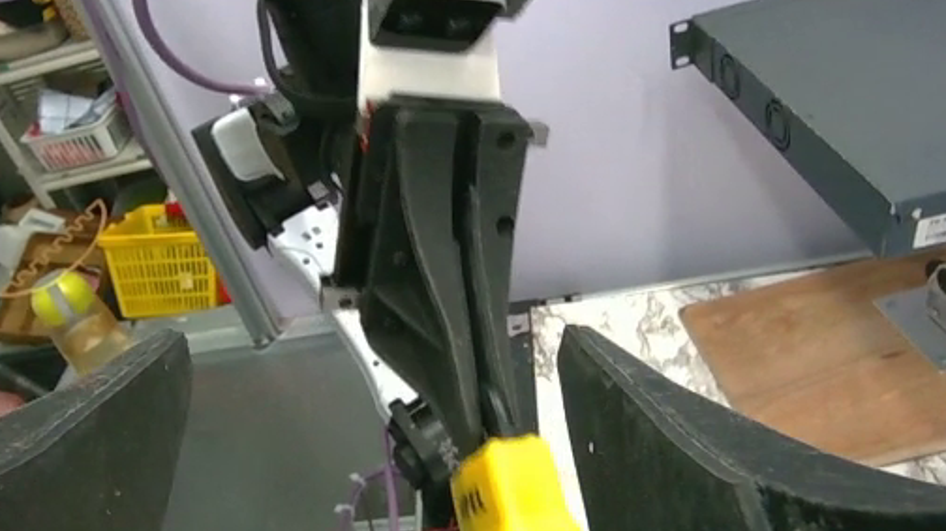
The side-to-side move that centers the gripper on the yellow lock is 1.5 inches right.
